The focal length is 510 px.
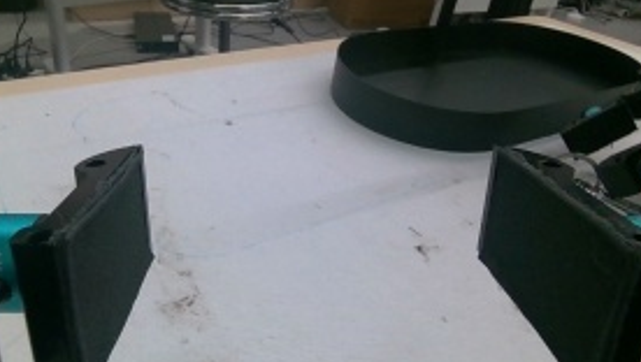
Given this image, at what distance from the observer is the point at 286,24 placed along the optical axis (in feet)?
8.623

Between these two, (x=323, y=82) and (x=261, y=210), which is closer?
(x=261, y=210)

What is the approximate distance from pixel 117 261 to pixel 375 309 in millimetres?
151

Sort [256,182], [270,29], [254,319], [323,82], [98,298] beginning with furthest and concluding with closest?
[270,29] → [323,82] → [256,182] → [254,319] → [98,298]

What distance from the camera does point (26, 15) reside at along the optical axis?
85.34 inches

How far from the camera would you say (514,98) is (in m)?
0.445

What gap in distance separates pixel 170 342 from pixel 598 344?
6.00 inches

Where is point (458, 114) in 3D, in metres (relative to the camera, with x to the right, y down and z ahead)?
(0.087, -0.042, 0.331)

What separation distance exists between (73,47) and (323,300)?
215.8cm

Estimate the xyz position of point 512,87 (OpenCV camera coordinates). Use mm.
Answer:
(169, -84, 466)

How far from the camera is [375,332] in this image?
20.9cm

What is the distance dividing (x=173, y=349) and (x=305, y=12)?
2.860m

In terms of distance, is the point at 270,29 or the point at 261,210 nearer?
the point at 261,210

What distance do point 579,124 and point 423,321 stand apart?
0.201m

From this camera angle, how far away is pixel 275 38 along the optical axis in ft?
8.069

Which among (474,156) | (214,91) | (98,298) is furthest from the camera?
(214,91)

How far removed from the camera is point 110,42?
6.873 feet

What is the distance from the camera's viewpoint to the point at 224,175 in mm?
287

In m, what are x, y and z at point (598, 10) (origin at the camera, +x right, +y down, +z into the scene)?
(1.894, -1.175, 3.623)

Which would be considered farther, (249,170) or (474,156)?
(474,156)

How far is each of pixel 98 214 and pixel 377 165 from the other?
9.84 inches

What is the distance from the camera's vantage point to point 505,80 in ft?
1.570

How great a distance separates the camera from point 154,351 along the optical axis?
0.607ft
